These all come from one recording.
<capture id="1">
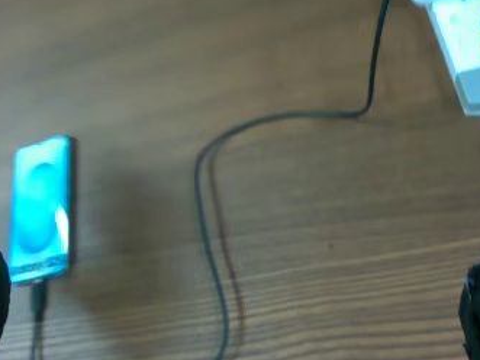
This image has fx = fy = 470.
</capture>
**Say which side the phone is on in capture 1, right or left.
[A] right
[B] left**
B

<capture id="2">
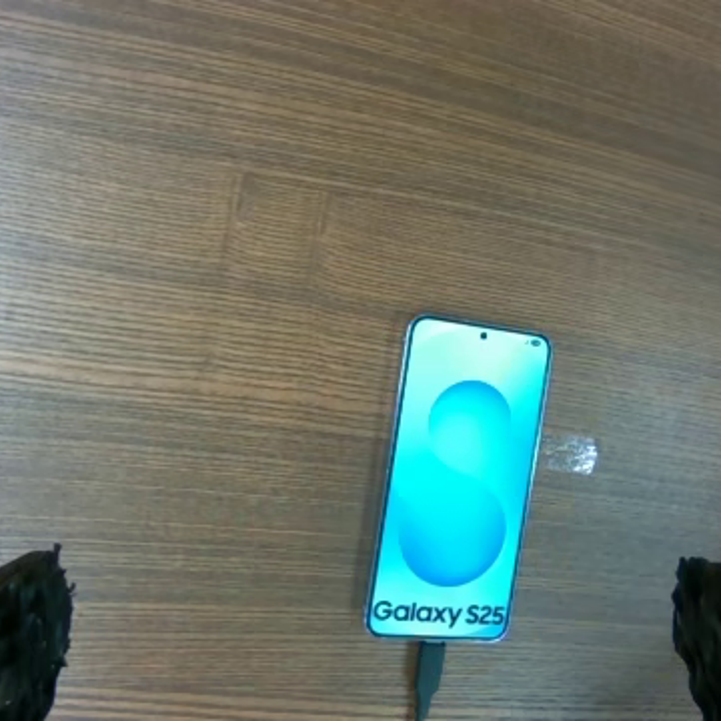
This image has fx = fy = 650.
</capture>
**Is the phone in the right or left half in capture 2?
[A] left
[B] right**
B

